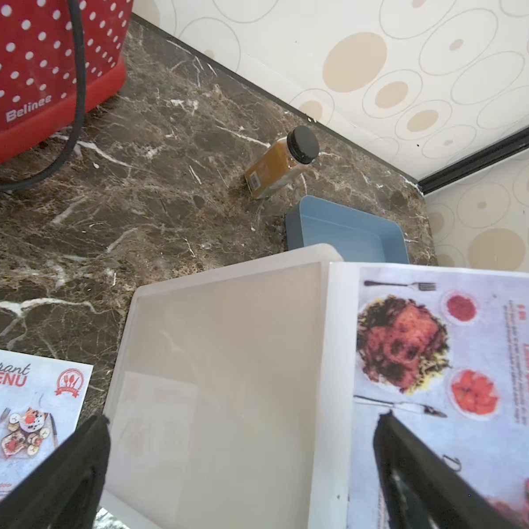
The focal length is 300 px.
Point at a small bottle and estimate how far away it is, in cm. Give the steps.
Location: (295, 151)
Edges: (249, 189), (314, 135)
Size in pixels = √((314 − 249)² + (189 − 135)²) = 85 px
True size ≈ 10.8 cm
Distance = focal length × true size ÷ size in pixels = 300 × 10.8 ÷ 85 = 38.1 cm
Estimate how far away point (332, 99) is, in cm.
57.7
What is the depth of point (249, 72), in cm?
51.5
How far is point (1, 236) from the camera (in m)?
0.259
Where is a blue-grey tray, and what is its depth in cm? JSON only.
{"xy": [365, 237], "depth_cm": 56.0}
